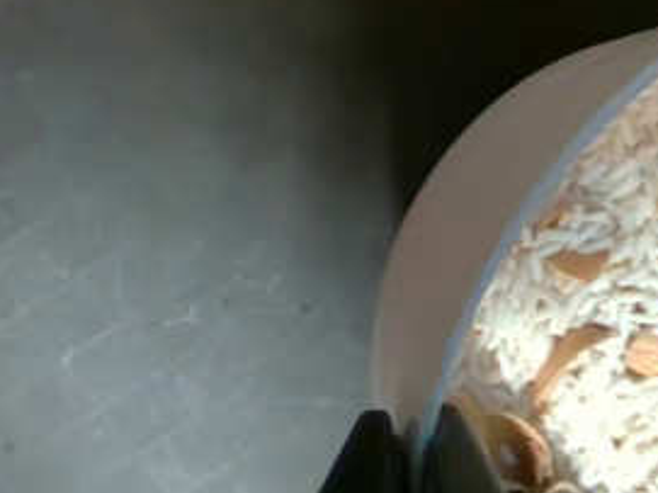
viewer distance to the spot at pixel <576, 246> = 13.5 cm
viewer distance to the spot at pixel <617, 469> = 14.3 cm
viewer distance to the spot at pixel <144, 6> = 14.5 cm
